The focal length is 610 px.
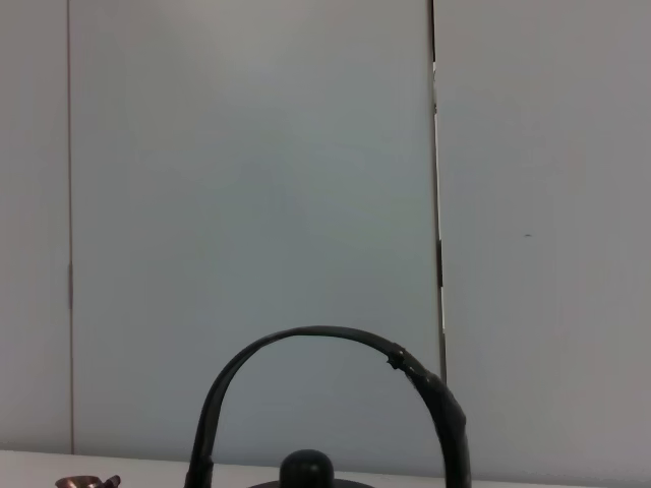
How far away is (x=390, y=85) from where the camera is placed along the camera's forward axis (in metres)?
0.574

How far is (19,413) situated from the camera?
0.678 meters

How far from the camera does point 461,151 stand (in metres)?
0.551

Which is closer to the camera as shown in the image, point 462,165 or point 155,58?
point 462,165

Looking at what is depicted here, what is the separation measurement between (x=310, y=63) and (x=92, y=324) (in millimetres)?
356

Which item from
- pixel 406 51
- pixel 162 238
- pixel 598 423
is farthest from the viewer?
pixel 162 238

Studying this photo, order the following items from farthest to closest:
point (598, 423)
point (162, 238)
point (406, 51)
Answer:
point (162, 238) → point (406, 51) → point (598, 423)

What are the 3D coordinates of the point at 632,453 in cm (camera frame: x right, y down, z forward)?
(24.1, 16.8, 49.9)

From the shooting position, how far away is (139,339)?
2.110 ft

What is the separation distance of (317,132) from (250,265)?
146mm

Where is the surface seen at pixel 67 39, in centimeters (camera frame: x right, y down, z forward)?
(-29.2, -22.8, 68.6)

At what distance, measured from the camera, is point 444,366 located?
21.54 inches

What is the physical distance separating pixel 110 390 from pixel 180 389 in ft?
0.272

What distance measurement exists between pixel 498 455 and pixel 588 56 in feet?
1.136

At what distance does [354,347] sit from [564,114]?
0.275 m

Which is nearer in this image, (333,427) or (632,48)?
(632,48)

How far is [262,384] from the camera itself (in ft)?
1.965

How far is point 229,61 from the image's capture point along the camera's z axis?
62.6 cm

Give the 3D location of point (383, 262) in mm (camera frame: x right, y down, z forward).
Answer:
(48, 16, 568)

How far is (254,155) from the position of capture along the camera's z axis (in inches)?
24.15

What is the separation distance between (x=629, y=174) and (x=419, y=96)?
189 mm

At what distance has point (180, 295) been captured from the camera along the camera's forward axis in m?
0.631

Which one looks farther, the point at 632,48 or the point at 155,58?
the point at 155,58
